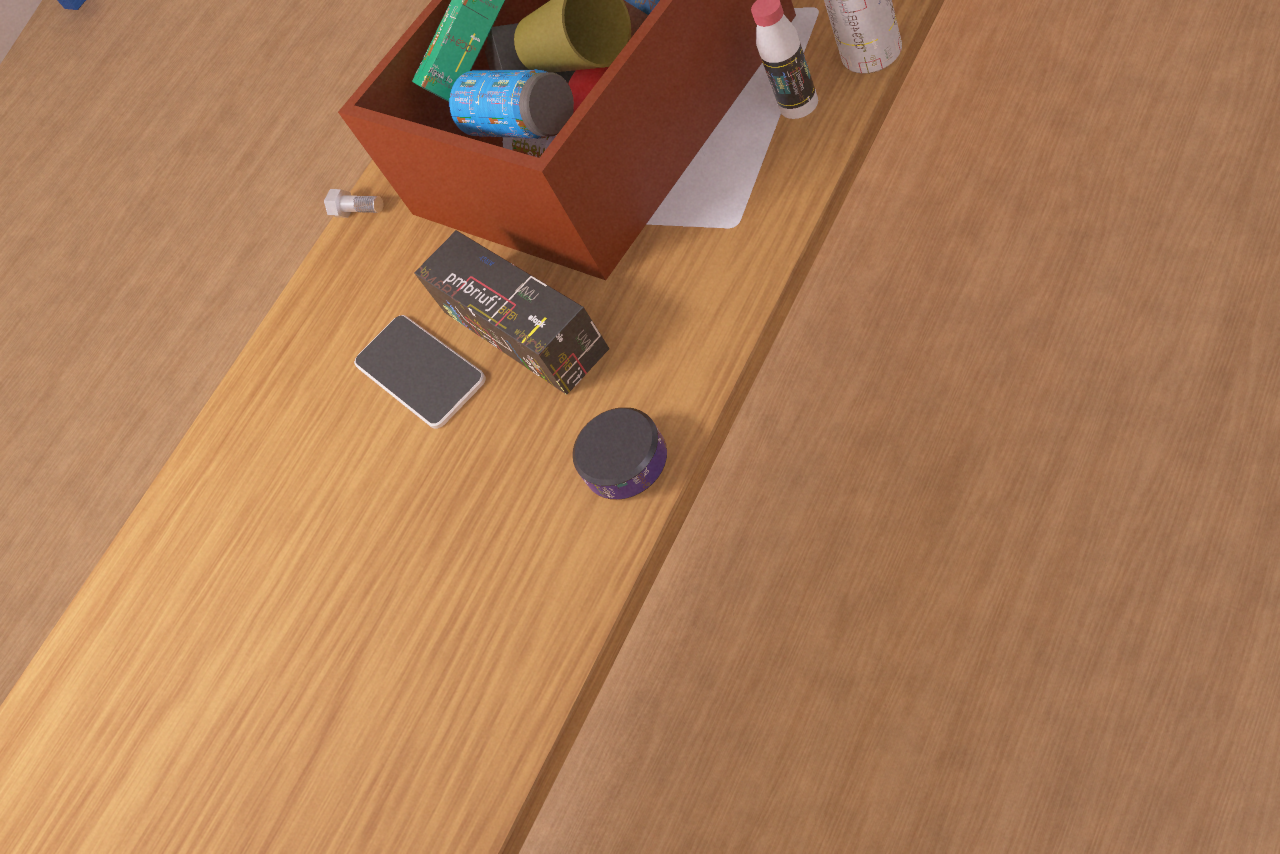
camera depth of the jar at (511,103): 1.29 m
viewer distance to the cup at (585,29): 1.38 m
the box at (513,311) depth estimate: 1.30 m
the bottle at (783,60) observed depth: 1.34 m
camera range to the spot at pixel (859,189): 2.41 m
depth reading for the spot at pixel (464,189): 1.39 m
